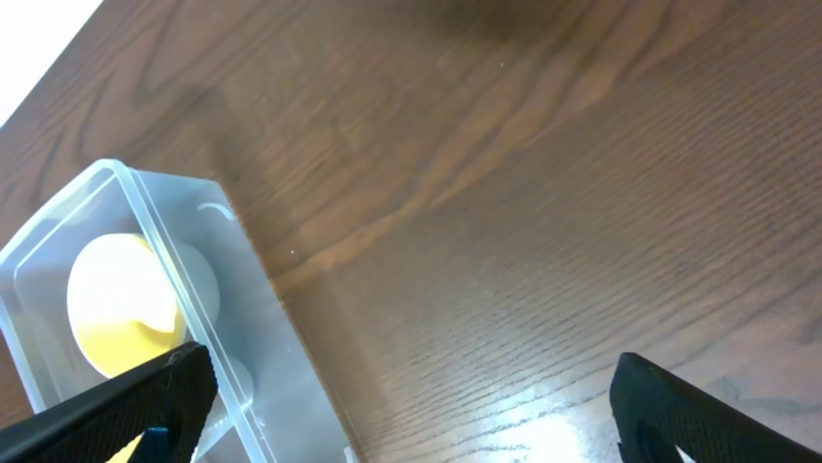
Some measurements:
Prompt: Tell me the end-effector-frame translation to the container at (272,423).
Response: left 4.7 inches, down 9.2 inches, forward 7.4 inches

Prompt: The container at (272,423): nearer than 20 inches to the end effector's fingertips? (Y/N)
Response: Y

